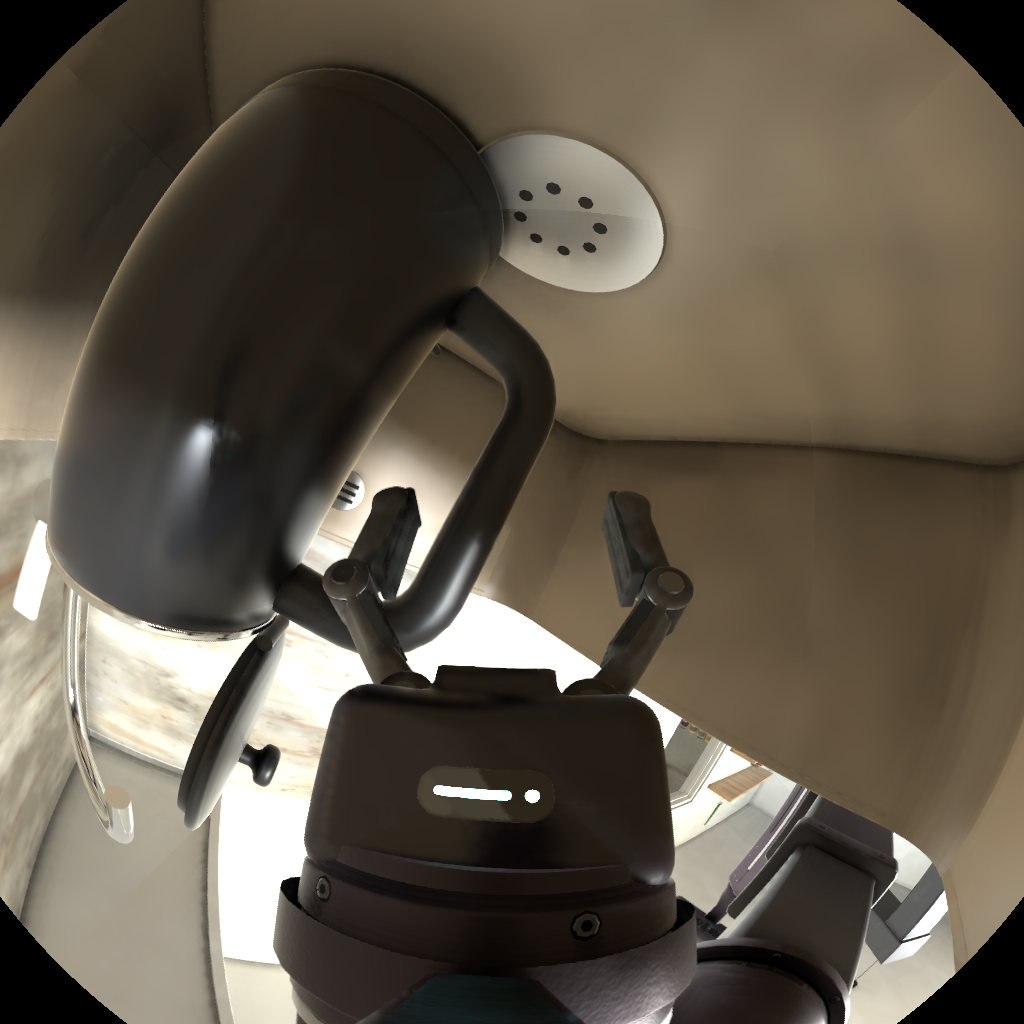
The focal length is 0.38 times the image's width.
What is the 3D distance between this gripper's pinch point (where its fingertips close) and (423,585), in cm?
5.3

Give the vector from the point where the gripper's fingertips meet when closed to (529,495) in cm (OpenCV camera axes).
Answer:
(1.6, -1.6, 23.1)

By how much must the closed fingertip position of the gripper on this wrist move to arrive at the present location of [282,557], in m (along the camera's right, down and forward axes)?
(-0.080, 0.015, -0.001)

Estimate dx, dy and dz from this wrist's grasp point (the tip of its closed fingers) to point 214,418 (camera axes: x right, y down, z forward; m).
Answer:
(-0.078, -0.026, -0.041)

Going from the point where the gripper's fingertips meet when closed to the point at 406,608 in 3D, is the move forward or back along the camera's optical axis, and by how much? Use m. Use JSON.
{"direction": "forward", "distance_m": 0.026}

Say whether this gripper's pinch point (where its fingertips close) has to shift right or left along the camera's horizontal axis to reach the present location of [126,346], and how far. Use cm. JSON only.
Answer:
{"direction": "left", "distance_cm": 10.4}

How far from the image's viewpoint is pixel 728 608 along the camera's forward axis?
0.631 feet

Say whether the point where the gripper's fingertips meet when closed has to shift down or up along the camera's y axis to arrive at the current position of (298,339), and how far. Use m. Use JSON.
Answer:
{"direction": "up", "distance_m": 0.048}

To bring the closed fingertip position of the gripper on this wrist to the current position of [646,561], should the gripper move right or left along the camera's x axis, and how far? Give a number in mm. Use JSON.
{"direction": "right", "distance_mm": 35}

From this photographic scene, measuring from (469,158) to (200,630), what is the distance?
0.605 ft

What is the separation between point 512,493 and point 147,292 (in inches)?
5.86

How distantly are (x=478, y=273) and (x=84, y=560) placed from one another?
179mm

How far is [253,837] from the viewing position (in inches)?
18.89

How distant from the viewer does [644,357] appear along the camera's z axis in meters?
0.19

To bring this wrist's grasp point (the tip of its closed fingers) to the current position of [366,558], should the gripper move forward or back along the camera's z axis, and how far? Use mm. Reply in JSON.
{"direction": "back", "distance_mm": 23}

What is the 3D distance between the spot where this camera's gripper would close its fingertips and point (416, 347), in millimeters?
73

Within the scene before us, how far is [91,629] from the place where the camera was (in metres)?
0.32

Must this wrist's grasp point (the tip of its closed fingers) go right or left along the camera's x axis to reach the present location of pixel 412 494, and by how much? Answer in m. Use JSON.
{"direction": "left", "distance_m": 0.030}

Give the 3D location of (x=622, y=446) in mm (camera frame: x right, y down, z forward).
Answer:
(96, -57, 322)

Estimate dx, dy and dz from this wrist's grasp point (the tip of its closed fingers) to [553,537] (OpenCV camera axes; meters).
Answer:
(0.038, 0.022, 0.225)
